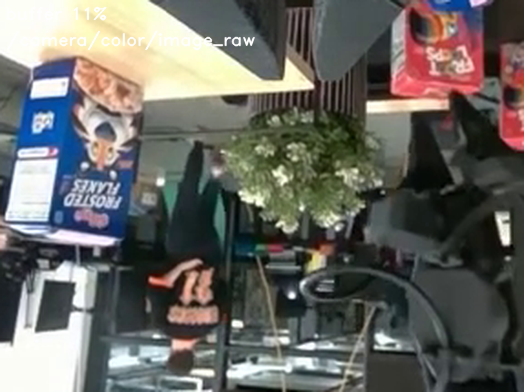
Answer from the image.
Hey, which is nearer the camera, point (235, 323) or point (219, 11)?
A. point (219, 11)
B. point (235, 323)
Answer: A
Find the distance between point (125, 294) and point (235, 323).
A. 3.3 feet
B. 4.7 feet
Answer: A
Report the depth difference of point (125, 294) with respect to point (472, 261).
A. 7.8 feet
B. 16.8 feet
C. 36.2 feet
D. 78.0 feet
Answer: B
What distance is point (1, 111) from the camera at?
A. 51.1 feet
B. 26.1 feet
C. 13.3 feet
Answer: C
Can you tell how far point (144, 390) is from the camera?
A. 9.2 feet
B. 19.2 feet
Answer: B
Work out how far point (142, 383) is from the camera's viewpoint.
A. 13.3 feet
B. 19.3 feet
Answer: B
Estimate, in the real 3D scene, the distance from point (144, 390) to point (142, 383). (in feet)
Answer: 0.2 feet.
